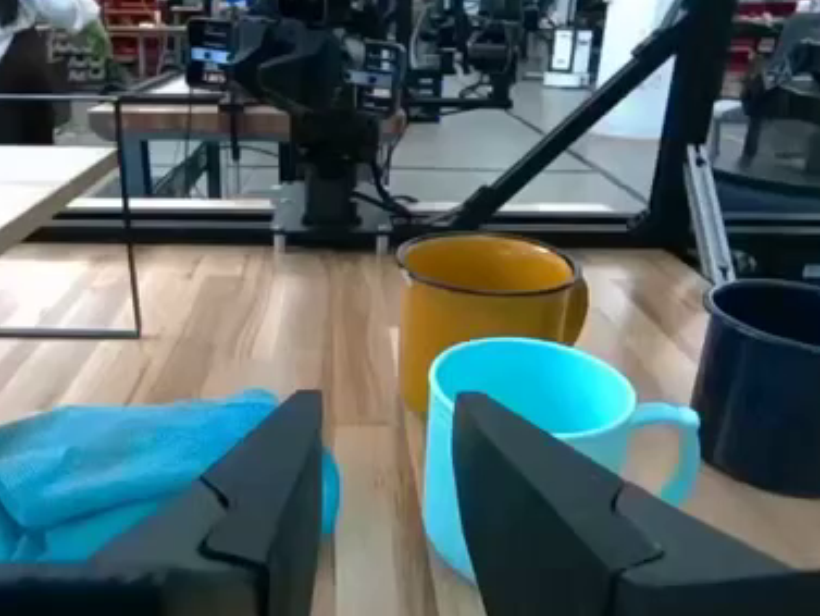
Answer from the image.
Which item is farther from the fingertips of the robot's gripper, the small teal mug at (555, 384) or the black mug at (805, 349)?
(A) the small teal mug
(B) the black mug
(B) the black mug
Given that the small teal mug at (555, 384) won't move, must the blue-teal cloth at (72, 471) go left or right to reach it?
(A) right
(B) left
(A) right
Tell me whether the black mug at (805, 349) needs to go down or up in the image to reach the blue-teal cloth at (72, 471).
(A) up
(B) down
(B) down
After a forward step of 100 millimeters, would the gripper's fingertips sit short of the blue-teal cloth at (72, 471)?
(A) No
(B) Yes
(B) Yes
